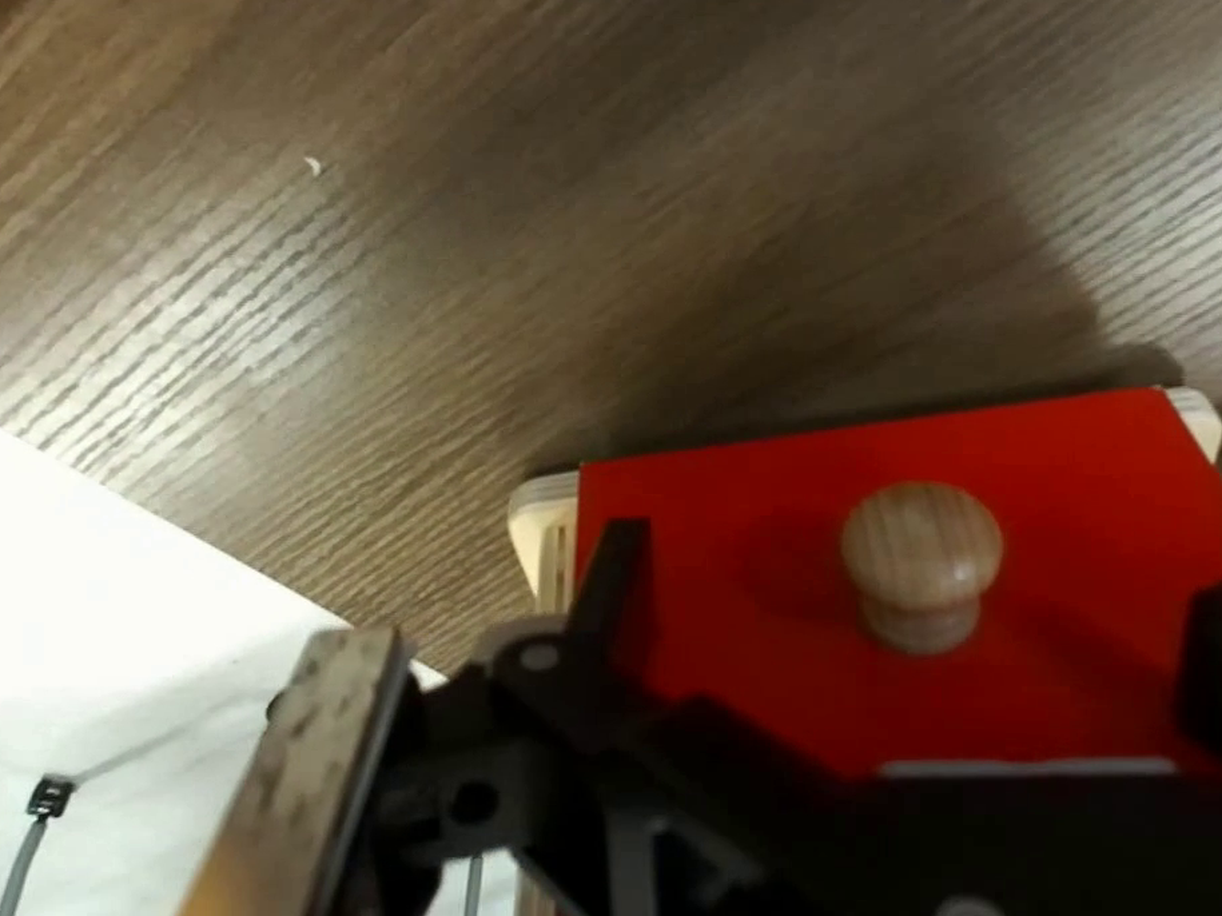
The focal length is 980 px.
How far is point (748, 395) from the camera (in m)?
0.210
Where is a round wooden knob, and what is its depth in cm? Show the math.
Position in the image: (924, 542)
Endpoints: (922, 484), (922, 653)
Apparent span = 653 − 484 = 169 px
True span ≈ 2.7 cm
Distance = focal length × true span ÷ apparent span = 980 × 2.7 ÷ 169 = 15.7 cm
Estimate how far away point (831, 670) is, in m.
0.154
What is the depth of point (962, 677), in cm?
15.1
